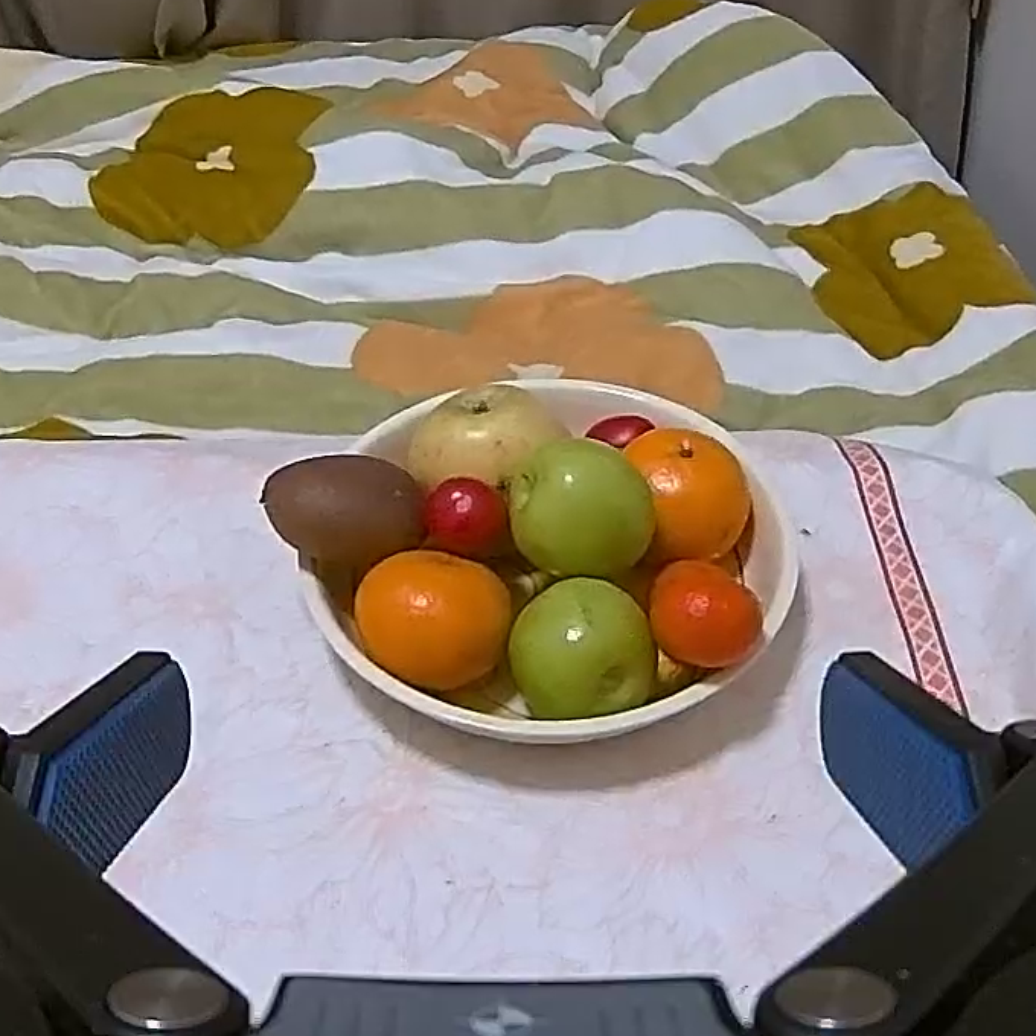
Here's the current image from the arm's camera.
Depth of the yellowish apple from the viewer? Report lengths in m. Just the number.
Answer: 0.45
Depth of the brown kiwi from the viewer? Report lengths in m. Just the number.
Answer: 0.43
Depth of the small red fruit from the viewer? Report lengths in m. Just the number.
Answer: 0.42
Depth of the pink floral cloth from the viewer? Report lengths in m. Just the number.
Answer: 0.40
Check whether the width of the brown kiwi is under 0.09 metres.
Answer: yes
